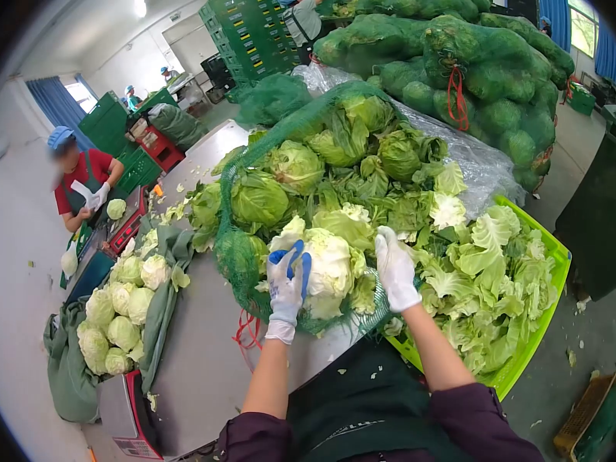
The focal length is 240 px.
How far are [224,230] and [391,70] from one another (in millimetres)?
846

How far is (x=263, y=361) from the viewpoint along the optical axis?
0.37m

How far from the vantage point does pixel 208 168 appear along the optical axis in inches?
40.40

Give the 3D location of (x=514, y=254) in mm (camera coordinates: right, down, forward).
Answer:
(512, 51, 418)

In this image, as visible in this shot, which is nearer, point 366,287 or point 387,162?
point 366,287

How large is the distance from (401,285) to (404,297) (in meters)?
0.02

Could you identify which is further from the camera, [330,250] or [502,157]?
[502,157]

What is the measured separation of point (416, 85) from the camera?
2.302ft

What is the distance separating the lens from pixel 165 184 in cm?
112.0

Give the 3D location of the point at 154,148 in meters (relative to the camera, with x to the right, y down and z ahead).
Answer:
(-1.962, -1.071, 2.411)

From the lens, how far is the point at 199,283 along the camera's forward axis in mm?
730

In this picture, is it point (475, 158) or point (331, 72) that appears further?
point (331, 72)

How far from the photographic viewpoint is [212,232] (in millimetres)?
646

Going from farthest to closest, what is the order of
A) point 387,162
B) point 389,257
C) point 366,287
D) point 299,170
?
point 299,170
point 387,162
point 366,287
point 389,257

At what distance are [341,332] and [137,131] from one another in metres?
3.10

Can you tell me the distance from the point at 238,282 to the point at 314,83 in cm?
118.5

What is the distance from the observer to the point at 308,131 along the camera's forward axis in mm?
688

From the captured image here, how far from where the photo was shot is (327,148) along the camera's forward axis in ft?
2.09

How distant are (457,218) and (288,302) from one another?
45.6 centimetres

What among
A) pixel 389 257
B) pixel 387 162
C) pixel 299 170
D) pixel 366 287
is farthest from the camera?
pixel 299 170

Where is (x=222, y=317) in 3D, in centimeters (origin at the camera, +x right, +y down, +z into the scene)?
(-29.6, 29.0, 73.3)

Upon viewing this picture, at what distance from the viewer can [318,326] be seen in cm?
48.0

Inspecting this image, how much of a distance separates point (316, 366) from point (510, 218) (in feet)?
2.13
